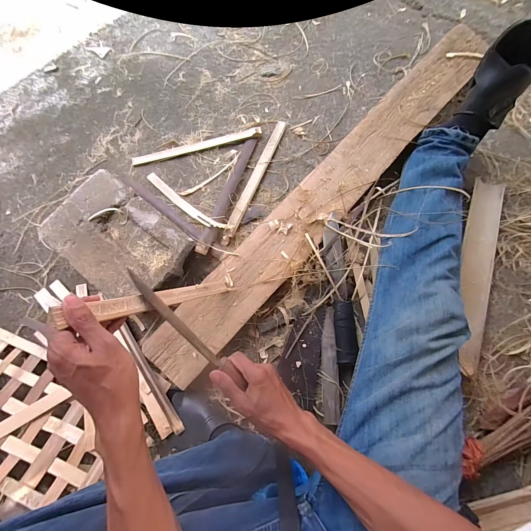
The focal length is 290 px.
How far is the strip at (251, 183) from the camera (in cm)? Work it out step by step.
Edges: (283, 121), (223, 245)
Physical size: about 34.5 cm
Size in the image = sqrt((283 - 223)^2 + (245 - 121)^2) = 138 px
Distance = focal length * physical size / size in the image = 290 * 34.5 / 138 = 72.5 cm
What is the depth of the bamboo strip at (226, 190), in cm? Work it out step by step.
Edges: (255, 138), (200, 254)
Physical size: about 31.4 cm
Size in the image = sqrt((255 - 200)^2 + (254 - 138)^2) = 128 px
Distance = focal length * physical size / size in the image = 290 * 31.4 / 128 = 71.1 cm
